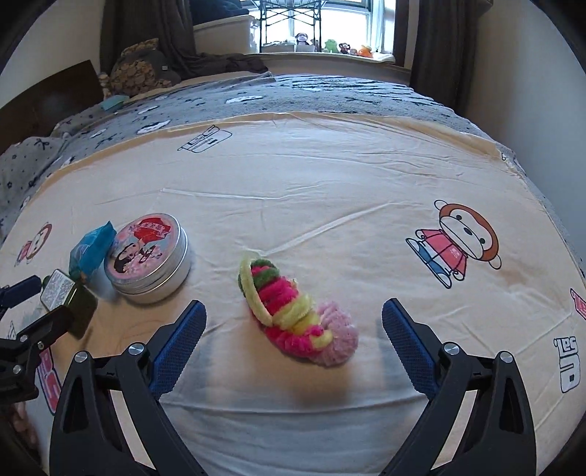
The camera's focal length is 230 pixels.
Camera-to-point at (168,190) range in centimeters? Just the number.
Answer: 21.9
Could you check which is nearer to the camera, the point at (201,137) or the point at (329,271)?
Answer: point at (329,271)
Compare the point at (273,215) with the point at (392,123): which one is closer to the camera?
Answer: point at (273,215)
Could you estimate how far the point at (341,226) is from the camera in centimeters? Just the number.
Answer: 17.7
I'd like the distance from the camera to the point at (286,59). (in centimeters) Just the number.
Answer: 107.5
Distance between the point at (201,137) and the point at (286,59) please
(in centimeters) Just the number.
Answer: 124.7
